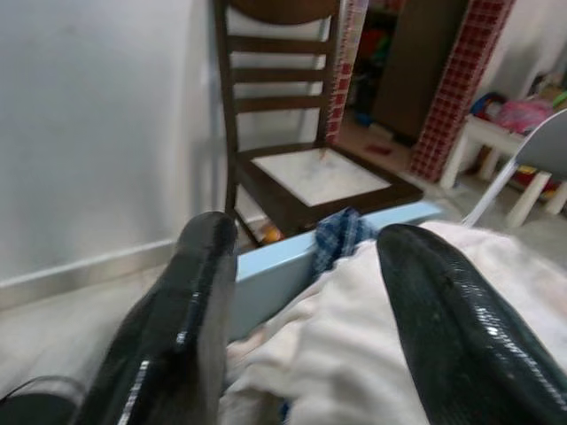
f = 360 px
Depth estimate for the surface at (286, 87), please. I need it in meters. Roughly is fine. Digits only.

1.08

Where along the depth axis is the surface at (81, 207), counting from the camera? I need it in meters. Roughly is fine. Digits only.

0.91

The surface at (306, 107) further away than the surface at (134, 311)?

yes

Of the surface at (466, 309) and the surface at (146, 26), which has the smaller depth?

surface at (466, 309)

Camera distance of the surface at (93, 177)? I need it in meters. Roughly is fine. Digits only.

0.90

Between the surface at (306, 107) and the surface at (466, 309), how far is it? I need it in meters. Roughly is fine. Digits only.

1.07

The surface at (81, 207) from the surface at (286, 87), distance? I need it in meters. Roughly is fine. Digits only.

0.66

